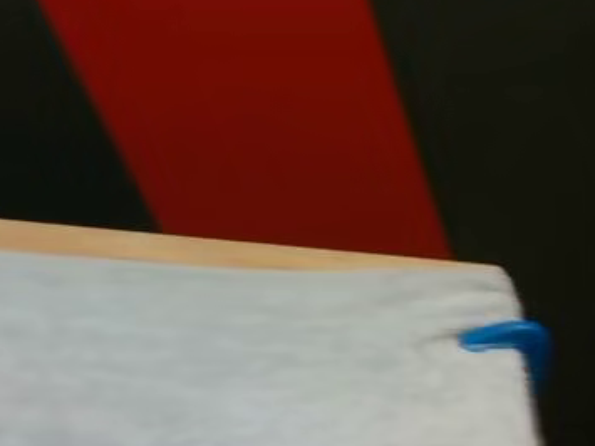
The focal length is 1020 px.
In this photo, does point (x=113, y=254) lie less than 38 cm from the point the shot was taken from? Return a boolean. false
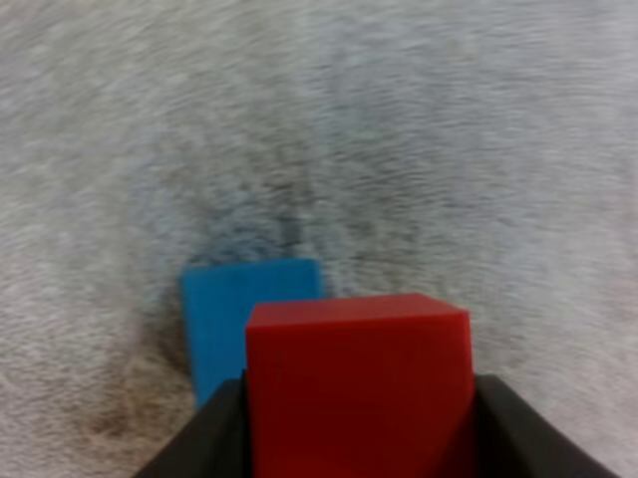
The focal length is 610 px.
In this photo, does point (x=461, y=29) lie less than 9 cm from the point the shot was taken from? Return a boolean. false
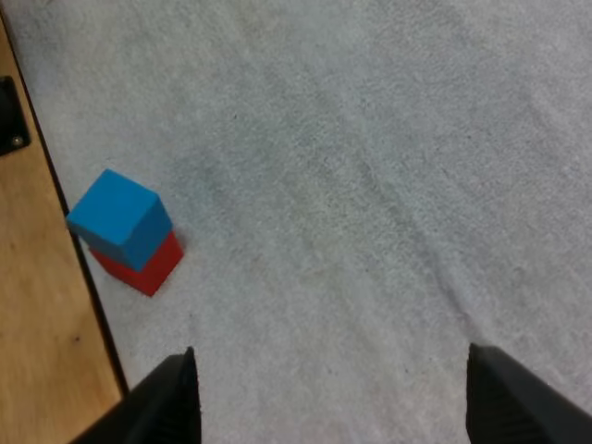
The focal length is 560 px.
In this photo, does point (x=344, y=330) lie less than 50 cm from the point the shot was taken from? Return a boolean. true
